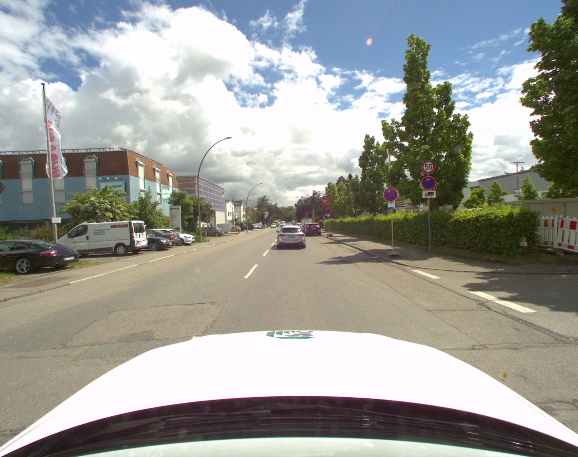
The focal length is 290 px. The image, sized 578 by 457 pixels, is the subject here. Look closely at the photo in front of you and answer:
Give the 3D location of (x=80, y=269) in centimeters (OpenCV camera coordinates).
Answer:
(-865, 166, 1195)

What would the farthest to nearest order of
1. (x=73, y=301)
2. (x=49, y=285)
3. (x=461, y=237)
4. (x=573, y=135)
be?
(x=461, y=237), (x=49, y=285), (x=573, y=135), (x=73, y=301)

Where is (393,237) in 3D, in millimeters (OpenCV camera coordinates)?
(6784, 557, 18862)

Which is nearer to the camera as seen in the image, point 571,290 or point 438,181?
point 571,290

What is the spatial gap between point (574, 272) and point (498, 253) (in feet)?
7.95

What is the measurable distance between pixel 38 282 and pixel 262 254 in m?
8.70

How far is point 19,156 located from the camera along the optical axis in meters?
33.8

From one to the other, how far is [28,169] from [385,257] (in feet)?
136

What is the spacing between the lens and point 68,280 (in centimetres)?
932

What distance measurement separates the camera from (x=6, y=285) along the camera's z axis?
8726 millimetres

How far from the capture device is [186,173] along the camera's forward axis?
5871 centimetres

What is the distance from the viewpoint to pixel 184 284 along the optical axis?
25.0 feet

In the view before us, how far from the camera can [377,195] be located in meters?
24.4

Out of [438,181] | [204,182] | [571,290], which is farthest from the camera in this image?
[204,182]

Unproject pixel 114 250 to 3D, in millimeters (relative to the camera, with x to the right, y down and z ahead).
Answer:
(-9802, 1212, 16137)

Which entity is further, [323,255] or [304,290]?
[323,255]

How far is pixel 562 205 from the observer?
430 inches

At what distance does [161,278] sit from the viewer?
901 cm

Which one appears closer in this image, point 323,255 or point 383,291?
point 383,291

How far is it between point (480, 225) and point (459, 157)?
4016 mm

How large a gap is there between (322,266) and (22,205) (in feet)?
131

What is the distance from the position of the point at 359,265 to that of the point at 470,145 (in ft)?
27.5

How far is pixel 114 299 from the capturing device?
21.0 ft
